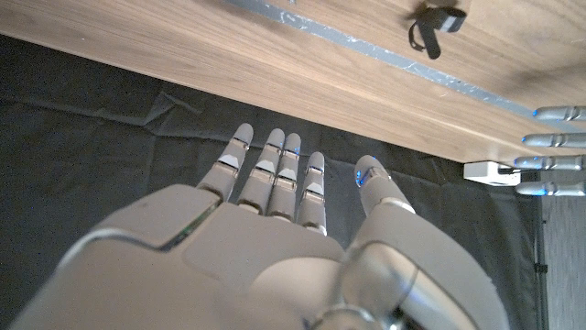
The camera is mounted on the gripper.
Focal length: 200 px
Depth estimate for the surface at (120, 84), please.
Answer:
Roughly 17.6 in.
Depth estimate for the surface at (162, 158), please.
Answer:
Roughly 17.7 in.
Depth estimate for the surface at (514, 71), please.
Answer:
Roughly 10.3 in.
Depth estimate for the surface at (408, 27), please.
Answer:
Roughly 8.8 in.
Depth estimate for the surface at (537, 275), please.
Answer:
Roughly 26.3 in.
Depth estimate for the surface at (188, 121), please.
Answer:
Roughly 18.6 in.
